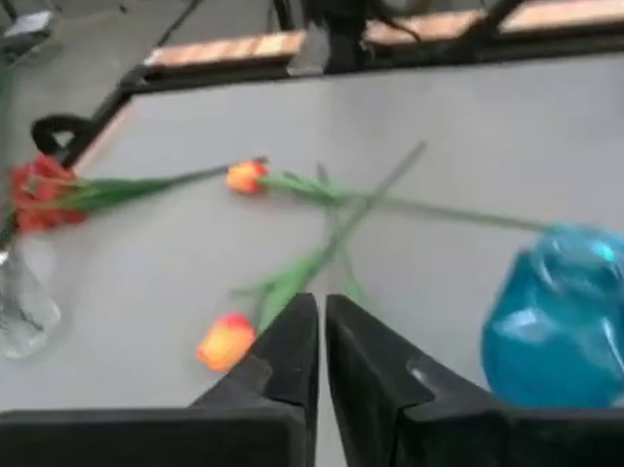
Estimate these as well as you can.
more distant: pixel (203, 318) or pixel (237, 220) = pixel (237, 220)
straight-line distance pixel (237, 220) to pixel (586, 142) = 14.0 in
estimated 3D distance, pixel (559, 76) to pixel (476, 159) = 7.0 in
true distance pixel (203, 318) to pixel (526, 31) = 22.0 in
